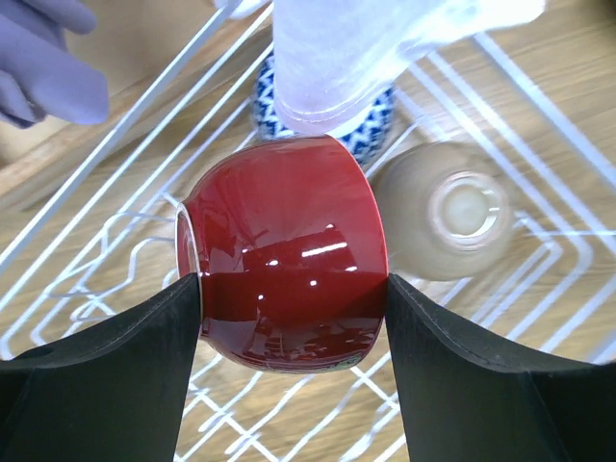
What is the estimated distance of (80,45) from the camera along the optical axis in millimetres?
312

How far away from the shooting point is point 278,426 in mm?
354

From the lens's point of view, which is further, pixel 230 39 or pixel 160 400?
pixel 230 39

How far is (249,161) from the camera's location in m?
0.147

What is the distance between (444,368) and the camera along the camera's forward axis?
83mm

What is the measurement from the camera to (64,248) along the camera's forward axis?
0.336 metres

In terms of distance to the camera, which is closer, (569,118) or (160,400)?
(160,400)

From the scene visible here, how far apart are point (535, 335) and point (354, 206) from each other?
30.5 cm

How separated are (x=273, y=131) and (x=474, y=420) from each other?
241 mm

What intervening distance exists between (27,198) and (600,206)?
1.631ft

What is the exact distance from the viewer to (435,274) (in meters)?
0.280

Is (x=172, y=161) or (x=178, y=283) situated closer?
(x=178, y=283)

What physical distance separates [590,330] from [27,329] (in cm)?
52.2

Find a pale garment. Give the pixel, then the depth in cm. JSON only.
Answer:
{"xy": [347, 58], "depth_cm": 10.1}

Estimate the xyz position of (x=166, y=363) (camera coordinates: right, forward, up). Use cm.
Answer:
(-4.2, 10.8, -3.7)

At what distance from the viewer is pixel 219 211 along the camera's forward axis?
13.7cm

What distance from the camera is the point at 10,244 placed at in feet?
1.103

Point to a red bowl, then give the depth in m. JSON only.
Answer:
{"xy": [283, 255], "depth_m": 0.131}

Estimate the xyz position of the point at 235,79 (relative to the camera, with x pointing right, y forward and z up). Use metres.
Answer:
(-0.064, 0.319, 0.133)
